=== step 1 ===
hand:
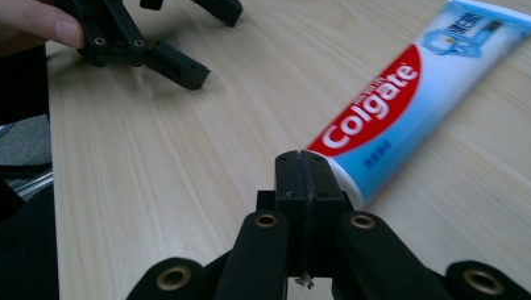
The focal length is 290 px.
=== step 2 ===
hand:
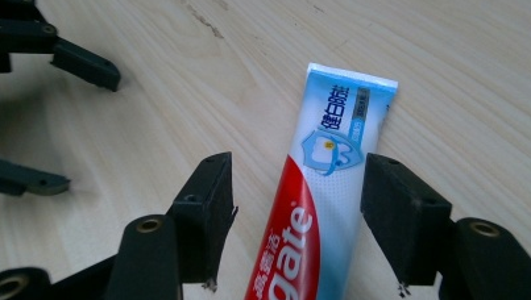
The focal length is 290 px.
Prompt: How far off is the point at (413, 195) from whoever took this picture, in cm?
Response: 7.0 cm

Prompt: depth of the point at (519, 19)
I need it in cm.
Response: 20.9 cm

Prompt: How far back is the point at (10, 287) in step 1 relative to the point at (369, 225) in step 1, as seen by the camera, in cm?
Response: 11.7 cm

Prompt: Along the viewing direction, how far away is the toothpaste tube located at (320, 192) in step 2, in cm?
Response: 13.5 cm

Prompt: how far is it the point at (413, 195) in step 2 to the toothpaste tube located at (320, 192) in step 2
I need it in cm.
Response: 6.7 cm

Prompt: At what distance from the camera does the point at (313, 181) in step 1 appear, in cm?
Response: 8.2 cm

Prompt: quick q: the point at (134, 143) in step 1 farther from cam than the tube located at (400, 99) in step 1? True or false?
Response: true

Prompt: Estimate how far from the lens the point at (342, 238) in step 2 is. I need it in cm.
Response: 13.0 cm

